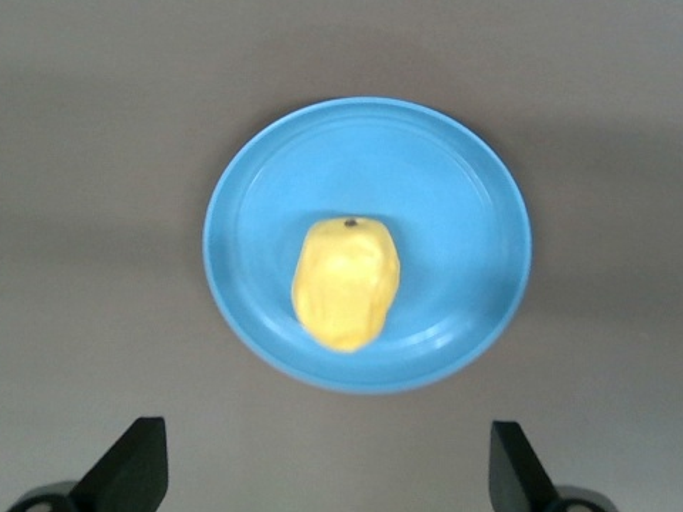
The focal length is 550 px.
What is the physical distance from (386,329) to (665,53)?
23.6 cm

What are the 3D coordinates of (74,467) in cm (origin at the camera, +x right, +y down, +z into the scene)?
(-21.4, 17.0, 45.8)

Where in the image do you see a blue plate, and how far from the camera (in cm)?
[464, 216], 33.5 cm

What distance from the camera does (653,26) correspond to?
11.31 inches

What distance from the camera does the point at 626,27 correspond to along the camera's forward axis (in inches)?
11.37

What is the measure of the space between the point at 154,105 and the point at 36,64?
0.070 meters

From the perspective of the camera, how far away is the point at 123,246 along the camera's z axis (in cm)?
36.8

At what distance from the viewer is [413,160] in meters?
0.323

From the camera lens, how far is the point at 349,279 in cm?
30.7

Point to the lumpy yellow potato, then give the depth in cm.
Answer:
[346, 283], 30.8 cm

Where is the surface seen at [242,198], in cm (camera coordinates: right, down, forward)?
(-6.0, -3.5, 33.7)

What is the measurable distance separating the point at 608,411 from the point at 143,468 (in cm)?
36.3

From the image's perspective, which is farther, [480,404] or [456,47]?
[480,404]

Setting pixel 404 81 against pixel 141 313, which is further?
pixel 141 313

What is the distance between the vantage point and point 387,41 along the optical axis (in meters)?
0.302

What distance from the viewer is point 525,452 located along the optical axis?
0.420ft

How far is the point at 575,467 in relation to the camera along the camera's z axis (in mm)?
425

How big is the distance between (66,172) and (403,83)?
8.49 inches

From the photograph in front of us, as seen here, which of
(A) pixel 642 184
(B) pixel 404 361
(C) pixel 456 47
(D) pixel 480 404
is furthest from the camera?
(D) pixel 480 404
